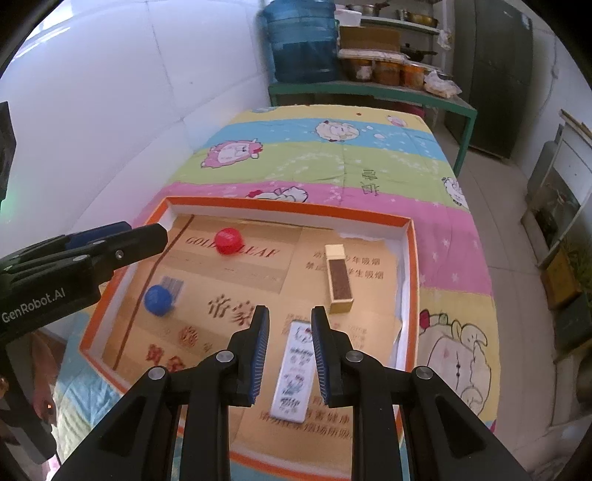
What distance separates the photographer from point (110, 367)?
165 mm

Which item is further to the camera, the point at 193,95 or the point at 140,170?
the point at 193,95

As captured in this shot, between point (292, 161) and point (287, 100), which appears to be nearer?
point (292, 161)

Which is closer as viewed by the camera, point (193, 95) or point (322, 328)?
point (322, 328)

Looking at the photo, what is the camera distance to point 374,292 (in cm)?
19.1

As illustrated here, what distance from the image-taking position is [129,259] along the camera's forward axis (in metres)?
0.104

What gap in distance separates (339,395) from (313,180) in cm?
28.1

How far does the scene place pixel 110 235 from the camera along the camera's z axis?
0.308 ft

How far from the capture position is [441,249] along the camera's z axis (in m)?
0.214

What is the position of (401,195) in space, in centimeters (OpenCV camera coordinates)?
(14.3, -7.6, 26.9)

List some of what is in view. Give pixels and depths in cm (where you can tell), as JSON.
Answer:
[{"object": "red cap", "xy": [228, 241], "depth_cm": 23.3}, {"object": "flat white patterned box", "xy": [292, 370], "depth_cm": 15.1}, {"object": "dark window", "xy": [339, 278]}, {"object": "orange-rimmed tray", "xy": [289, 207], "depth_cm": 23.5}, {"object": "blue cap", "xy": [158, 300], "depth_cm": 19.3}]

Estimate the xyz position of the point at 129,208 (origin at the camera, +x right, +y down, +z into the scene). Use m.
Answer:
(-0.272, -0.076, 0.306)

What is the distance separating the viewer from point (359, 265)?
209 mm

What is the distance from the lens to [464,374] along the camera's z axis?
134 mm

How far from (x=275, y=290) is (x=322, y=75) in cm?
83.7

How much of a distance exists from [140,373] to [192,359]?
67mm

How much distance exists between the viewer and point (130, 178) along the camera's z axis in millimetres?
298

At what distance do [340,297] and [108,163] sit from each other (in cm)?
37.1
